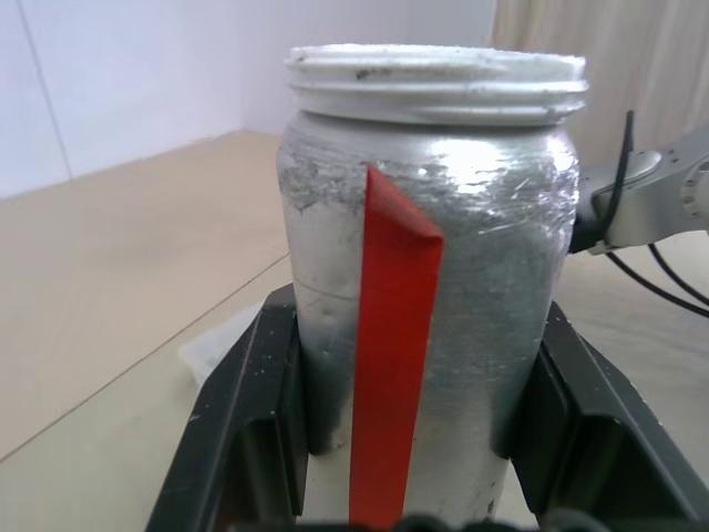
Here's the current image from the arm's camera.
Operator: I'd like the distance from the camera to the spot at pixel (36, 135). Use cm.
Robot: 54.7
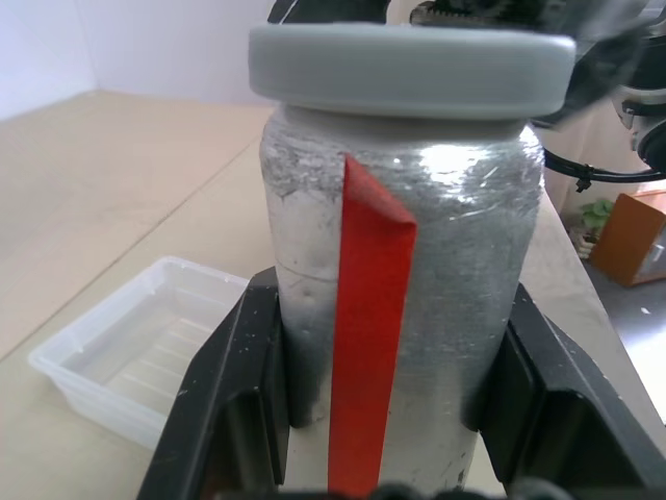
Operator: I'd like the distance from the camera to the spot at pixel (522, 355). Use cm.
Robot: 6.5
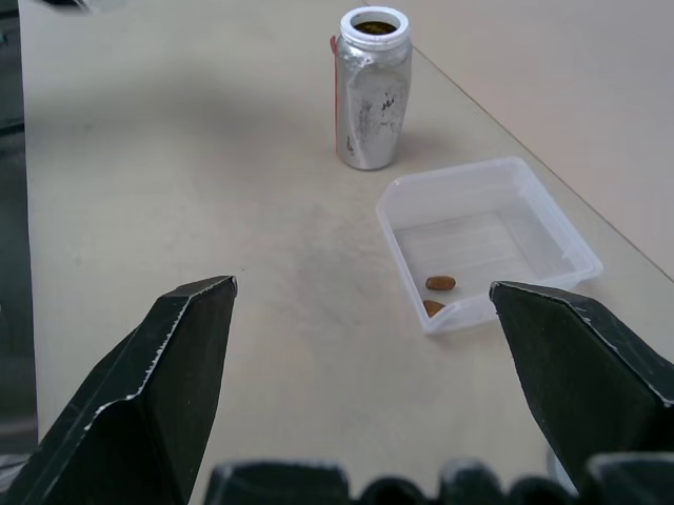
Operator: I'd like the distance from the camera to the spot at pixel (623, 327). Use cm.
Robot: 7.0
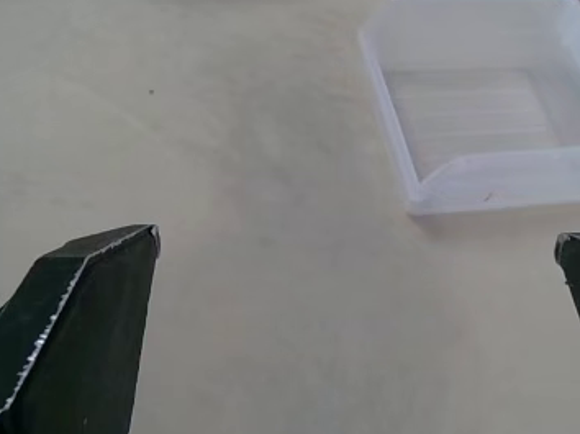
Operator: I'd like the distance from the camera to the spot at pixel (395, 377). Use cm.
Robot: 23.2
